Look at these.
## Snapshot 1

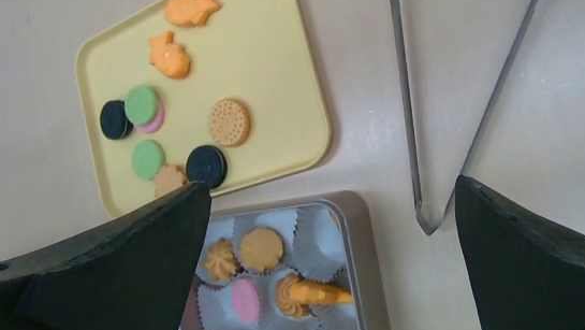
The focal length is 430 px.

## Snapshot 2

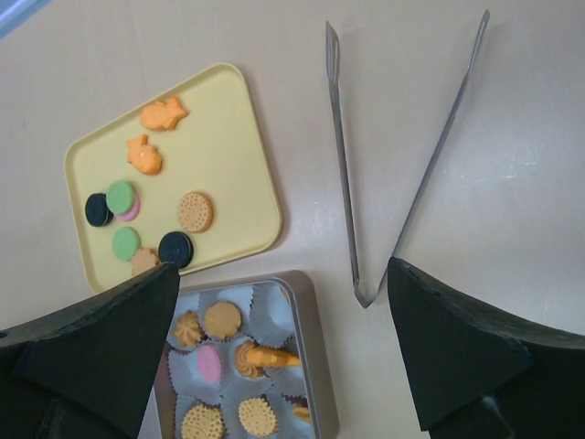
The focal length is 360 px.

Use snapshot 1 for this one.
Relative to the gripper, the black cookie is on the left.
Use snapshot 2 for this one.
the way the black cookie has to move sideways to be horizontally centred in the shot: right.
